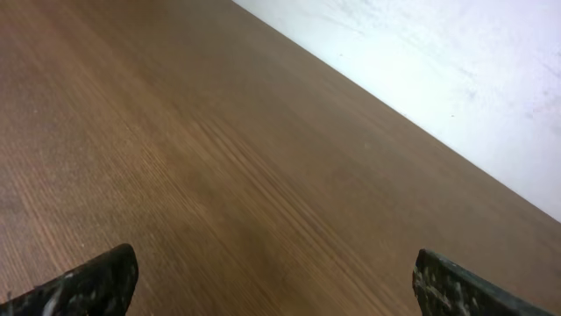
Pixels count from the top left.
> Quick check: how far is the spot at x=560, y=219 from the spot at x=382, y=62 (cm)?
41.6
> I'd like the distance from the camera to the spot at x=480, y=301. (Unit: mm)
65
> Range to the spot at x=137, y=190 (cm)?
25.4
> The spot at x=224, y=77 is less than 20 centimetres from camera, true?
No.
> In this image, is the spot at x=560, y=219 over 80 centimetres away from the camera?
No.
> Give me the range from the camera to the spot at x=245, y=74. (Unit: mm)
494
